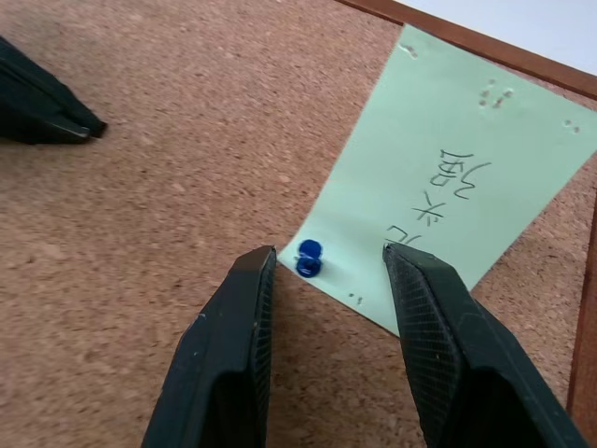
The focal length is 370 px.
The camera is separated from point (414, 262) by 0.083 meters.
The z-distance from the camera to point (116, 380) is 0.089 meters.
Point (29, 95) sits 0.116 meters from the camera.
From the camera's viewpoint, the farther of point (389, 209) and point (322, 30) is point (322, 30).
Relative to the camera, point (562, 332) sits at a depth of 0.106 meters.
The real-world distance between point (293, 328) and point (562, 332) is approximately 0.079 meters.
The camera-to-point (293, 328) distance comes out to 0.100 meters.
